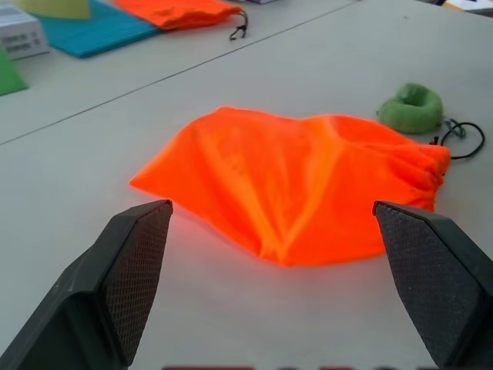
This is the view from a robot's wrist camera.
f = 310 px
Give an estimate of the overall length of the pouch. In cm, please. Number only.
18.8
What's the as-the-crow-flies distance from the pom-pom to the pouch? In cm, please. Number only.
15.9
